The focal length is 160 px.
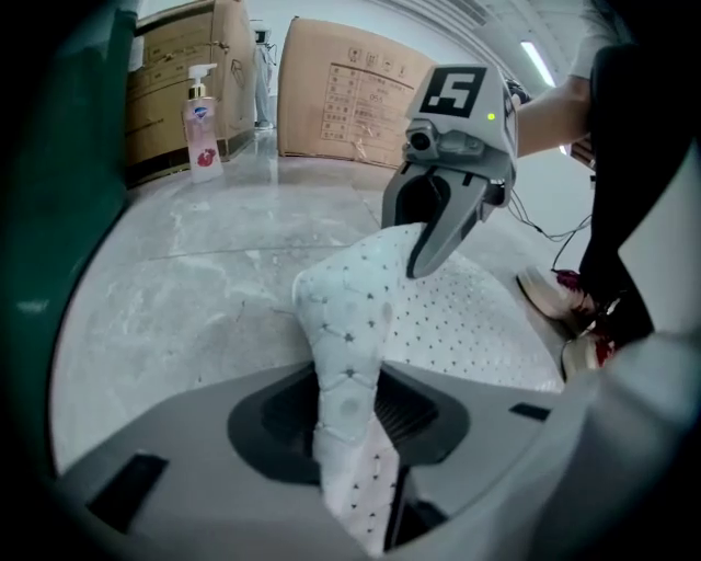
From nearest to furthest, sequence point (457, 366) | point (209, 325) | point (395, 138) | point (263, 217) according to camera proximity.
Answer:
point (209, 325)
point (457, 366)
point (263, 217)
point (395, 138)

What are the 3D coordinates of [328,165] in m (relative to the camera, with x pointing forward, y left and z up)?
(0.422, 0.063, 0.329)

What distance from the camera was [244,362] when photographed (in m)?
0.10

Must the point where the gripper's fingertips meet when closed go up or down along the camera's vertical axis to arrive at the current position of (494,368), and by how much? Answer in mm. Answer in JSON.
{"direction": "down", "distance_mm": 44}

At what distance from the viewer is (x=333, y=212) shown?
0.25 m

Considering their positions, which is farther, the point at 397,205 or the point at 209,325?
the point at 397,205

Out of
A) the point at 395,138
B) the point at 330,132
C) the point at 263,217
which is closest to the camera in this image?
the point at 263,217

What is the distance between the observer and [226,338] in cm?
10.6

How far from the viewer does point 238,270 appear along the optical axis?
147mm

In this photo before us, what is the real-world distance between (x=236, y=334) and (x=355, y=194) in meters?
0.31

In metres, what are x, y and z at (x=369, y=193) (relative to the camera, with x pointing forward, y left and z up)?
(0.328, -0.042, 0.183)

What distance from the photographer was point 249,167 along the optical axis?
0.34 meters

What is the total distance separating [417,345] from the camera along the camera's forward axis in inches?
5.31

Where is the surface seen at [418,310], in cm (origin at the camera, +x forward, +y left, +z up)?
(15.3, -6.7, -3.1)

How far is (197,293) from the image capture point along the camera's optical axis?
12.1cm

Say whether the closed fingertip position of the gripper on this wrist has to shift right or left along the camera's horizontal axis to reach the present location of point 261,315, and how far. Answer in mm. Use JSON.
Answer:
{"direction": "left", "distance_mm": 80}

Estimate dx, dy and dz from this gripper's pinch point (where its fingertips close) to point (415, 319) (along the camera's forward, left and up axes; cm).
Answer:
(3.8, -5.4, 1.5)

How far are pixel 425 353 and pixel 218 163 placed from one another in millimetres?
516

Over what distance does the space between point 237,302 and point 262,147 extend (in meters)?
0.75

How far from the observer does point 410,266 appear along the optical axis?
0.447ft

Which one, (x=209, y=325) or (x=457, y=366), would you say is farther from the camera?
(x=457, y=366)

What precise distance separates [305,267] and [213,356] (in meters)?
0.11

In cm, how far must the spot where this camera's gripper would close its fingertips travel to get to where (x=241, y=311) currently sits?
10.2

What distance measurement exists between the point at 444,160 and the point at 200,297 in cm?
25.3

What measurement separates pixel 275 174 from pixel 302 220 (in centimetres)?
21.7

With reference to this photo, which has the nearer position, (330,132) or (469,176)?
(469,176)

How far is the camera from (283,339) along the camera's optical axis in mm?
116
